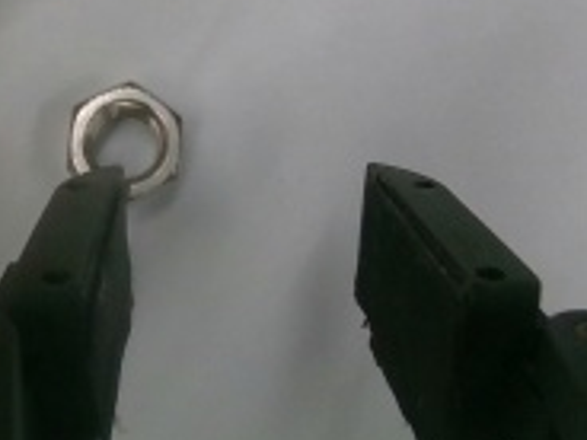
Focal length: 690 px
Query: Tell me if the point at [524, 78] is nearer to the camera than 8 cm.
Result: No.
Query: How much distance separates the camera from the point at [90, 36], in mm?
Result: 130 mm, roughly.
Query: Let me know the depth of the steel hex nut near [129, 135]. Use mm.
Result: That's 133 mm.
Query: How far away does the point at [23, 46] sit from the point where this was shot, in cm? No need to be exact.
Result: It's about 13 cm away.
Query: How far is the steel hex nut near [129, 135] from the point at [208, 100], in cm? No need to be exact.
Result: They're about 2 cm apart.
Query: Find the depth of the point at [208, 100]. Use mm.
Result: Maybe 137 mm.
